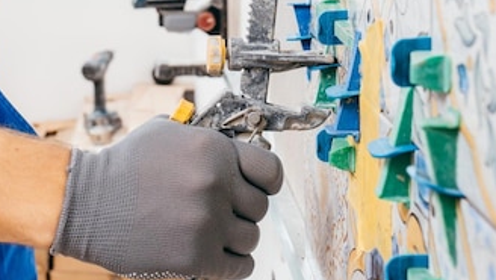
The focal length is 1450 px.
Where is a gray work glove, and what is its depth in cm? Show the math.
Pixel: (167, 202)
Edges: (61, 214), (279, 186)
Apparent size = √((279 - 61)² + (214 - 186)²) = 220 px
True size ≈ 13.7 cm
Distance from the camera = focal length · true size / apparent size = 1450 · 13.7 / 220 = 90.3 cm
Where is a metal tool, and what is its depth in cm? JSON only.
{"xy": [254, 88], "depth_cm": 94.9}
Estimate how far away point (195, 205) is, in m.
0.898
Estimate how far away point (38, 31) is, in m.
2.503
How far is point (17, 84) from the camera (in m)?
2.513
